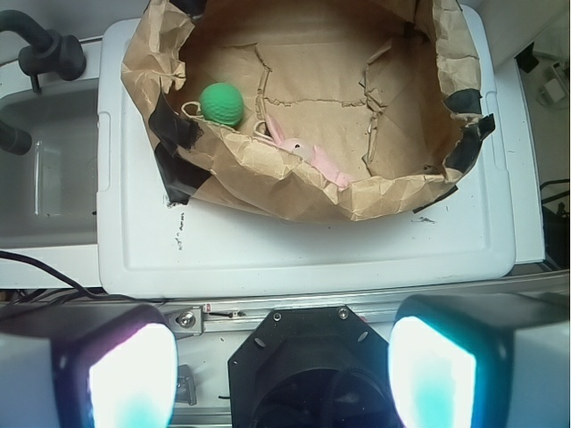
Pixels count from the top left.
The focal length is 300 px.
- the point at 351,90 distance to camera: 27 cm
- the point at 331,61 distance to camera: 27 cm
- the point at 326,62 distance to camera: 27 cm
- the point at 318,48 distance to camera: 27 cm
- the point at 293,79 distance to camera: 27 cm
